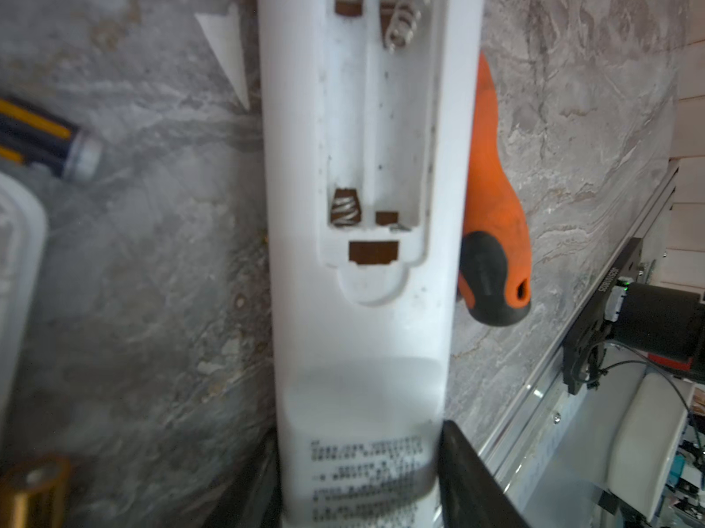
What left-right shift would put the TCP in line with the battery seen at column 38, row 131?
[a] right by 54 mm
[b] left by 54 mm
[b]
Which direction along the image's vertical axis must the gripper shift to point at the battery seen at column 38, row 131?
[a] up
[b] down
[a]
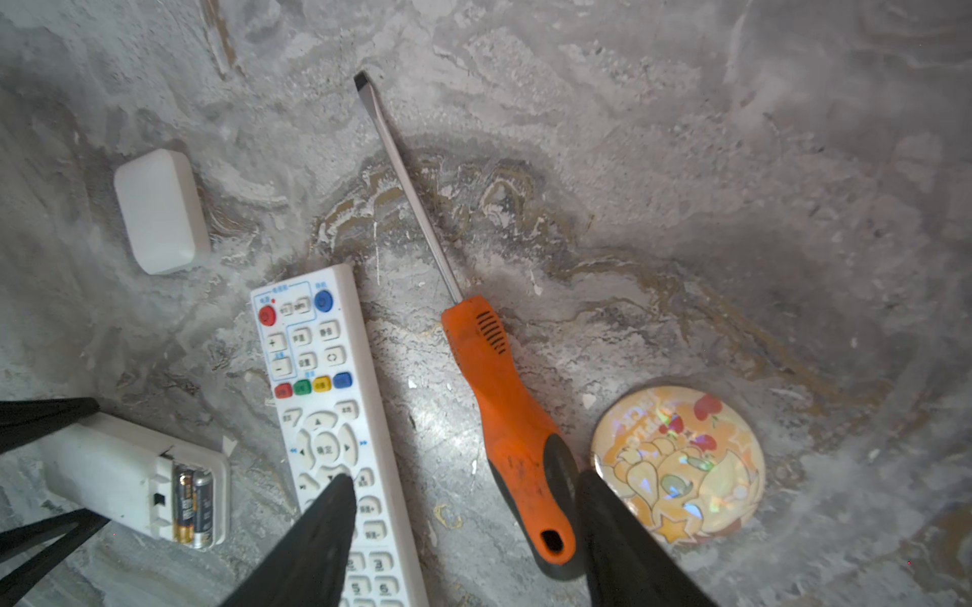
What left-right shift would put the TCP in line with the orange screwdriver?
[a] right by 23 mm
[b] left by 23 mm
[a]
Which direction along the image's vertical axis must the gripper shift to point at the remote control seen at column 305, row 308?
[a] down
[b] up
[b]
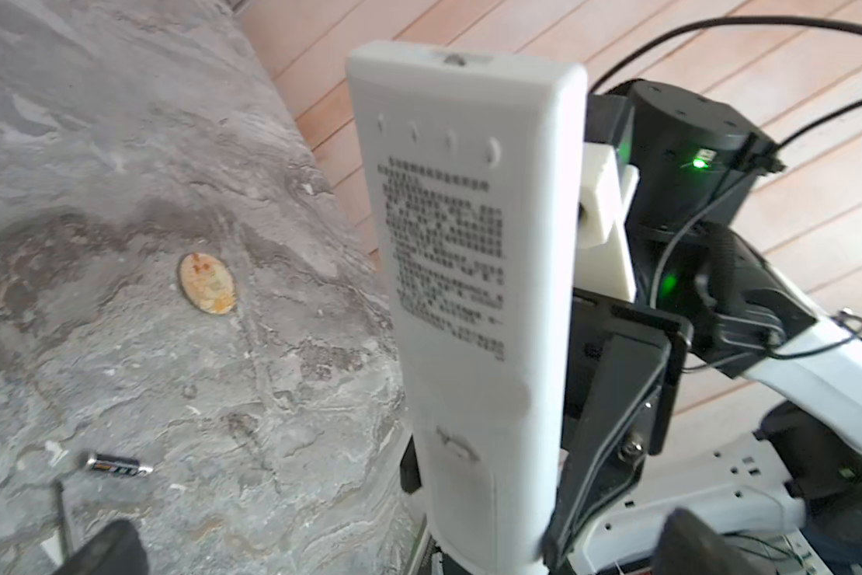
What left-right shift would put the TCP in line with the battery?
[a] right by 174 mm
[b] left by 174 mm
[b]
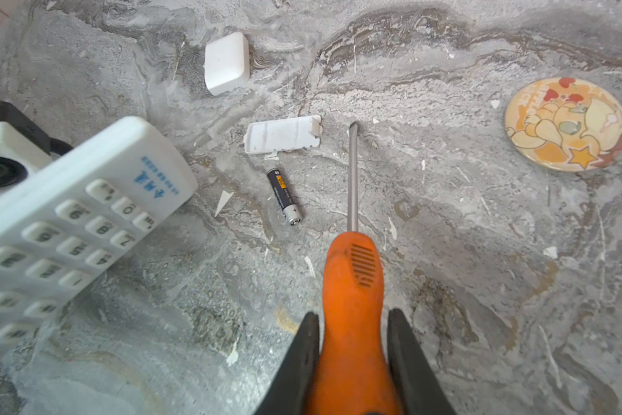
What left-right shift would put the TCP in line with the white remote control?
[a] left by 114 mm
[b] right by 114 mm
[a]
